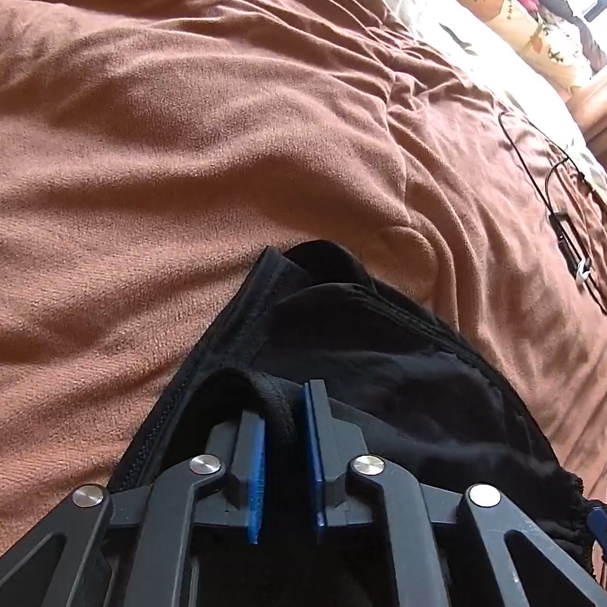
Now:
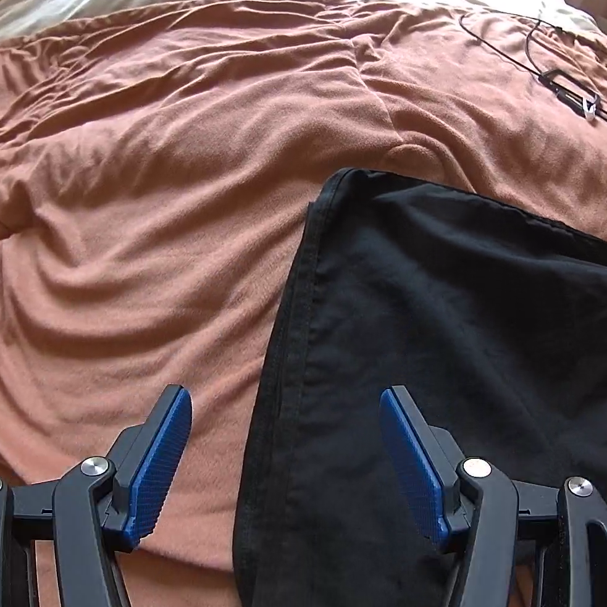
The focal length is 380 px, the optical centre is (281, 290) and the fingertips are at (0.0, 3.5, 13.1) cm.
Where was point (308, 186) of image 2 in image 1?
[273, 223]
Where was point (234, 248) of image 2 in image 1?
[142, 267]
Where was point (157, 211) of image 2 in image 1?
[67, 158]
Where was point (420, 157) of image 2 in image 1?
[420, 253]
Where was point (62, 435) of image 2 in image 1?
out of view
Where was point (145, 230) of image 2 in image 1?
[40, 178]
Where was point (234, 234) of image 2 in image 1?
[150, 244]
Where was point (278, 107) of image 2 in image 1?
[285, 102]
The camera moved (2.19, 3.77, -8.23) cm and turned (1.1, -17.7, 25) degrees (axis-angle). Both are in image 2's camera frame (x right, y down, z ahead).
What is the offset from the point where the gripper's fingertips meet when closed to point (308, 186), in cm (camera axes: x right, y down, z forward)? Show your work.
Same point in image 1: (273, 223)
Lens distortion: small
With the camera's turn undone = (273, 223) rotated by (-1.1, 17.7, -25) degrees = (362, 213)
Shift in x = 362 - 308 = 54 px
Pixels from centre = 362 - 281 = 81 px
Depth = (focal length * move right - pixels from centre * move ahead) / shift = (380 * 2.19 - 81 * (-8.23)) / 54 = (832.2 - (-666.63)) / 54 = 1498.83 / 54 = 27.8 cm
Right of the camera ~ 2.1 cm
Down from the camera ~ -7.8 cm
Offset = (right, down, depth) - fingertips = (2.1, -7.8, 27.8) - (0.0, 3.5, 13.1) = (2.1, -11.3, 14.7) cm
If I closed now, would that point be between the fingertips? no
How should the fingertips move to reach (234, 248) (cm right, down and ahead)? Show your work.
Same point in image 1: (142, 267)
Lens distortion: small
With the camera's turn undone = (142, 267) rotated by (-1.1, 17.7, -25) degrees = (266, 308)
Shift in y = 308 - 248 = 60 px
Pixels from centre = 308 - 290 = 18 px
Depth = (focal length * move down - pixels from centre * move ahead) / shift = (380 * 3.77 - 18 * (-8.23)) / 60 = (1432.6 - (-148.14)) / 60 = 1580.74 / 60 = 26.3 cm
Right of the camera = (x - centre x) * depth / focal length = (234 - 281) * 26.3 / 380 = -3.3 cm
Down from the camera = (y - centre y) * depth / focal length = (248 - 290) * 26.3 / 380 = -2.9 cm
Offset = (right, down, depth) - fingertips = (-3.3, -2.9, 26.3) - (0.0, 3.5, 13.1) = (-3.3, -6.4, 13.2) cm
If I closed now, would that point be between the fingertips? no
